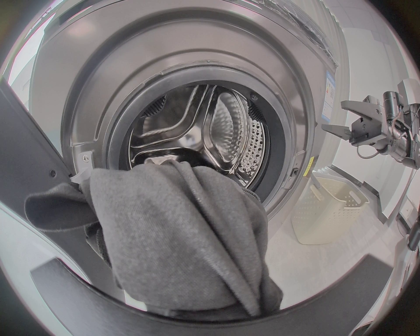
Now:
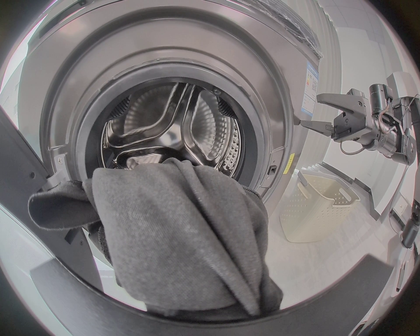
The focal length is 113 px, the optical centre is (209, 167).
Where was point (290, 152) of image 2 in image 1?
[311, 155]
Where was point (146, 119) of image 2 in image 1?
[164, 120]
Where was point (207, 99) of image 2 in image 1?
[225, 102]
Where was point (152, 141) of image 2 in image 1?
[171, 142]
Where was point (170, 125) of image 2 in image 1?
[191, 126]
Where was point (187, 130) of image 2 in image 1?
[207, 131]
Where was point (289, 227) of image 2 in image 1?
[301, 229]
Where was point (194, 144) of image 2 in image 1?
[213, 146]
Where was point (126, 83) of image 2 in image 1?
[175, 80]
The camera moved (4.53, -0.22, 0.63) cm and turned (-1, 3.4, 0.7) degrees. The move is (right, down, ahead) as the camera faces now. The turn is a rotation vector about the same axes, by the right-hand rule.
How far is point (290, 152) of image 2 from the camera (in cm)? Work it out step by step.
Same point in image 1: (311, 155)
Lens distortion: too large to triangulate
Depth: about 21.6 cm
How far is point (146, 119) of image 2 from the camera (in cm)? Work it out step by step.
Same point in image 1: (164, 120)
Lens distortion: too large to triangulate
Depth: about 35.2 cm
